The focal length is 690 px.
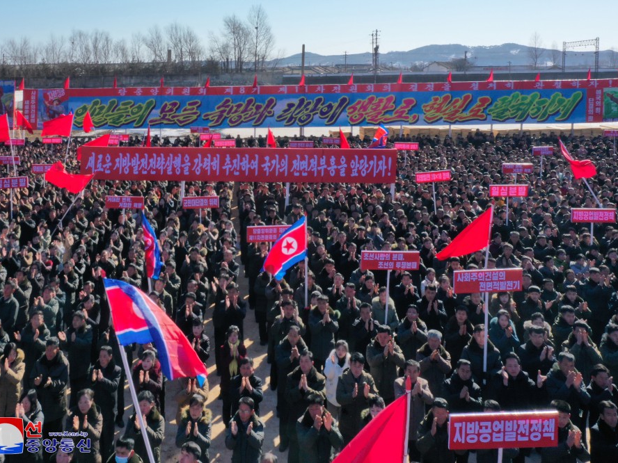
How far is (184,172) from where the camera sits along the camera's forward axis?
41.0 feet

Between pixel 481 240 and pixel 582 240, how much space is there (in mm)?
4161

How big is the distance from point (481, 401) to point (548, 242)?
573cm

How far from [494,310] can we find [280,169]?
4983mm

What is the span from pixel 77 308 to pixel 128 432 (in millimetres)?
3283

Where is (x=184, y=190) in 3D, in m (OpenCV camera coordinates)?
(-2.46, -0.81, 13.49)

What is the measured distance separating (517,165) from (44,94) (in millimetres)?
22682

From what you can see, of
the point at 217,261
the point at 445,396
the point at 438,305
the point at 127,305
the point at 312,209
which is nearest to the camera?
the point at 127,305

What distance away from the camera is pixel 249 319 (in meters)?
11.4

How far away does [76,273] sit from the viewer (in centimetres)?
1012

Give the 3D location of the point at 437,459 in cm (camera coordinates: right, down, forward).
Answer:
(111, 197, 595)

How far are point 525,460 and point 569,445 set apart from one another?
5.55 feet

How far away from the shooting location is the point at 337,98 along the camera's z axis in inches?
1203

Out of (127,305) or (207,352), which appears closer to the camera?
(127,305)

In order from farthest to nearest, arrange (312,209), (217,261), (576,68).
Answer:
(576,68) > (312,209) > (217,261)

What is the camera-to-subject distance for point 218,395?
8695 millimetres

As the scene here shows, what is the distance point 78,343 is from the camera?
24.8 feet

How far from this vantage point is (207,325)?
11.0m

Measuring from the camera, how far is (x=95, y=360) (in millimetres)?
8630

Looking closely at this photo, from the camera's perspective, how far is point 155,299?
8214 mm

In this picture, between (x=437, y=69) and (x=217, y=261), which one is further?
(x=437, y=69)

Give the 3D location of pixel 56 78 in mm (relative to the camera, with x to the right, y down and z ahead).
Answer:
(-17875, -10794, 48405)

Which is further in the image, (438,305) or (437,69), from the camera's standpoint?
(437,69)
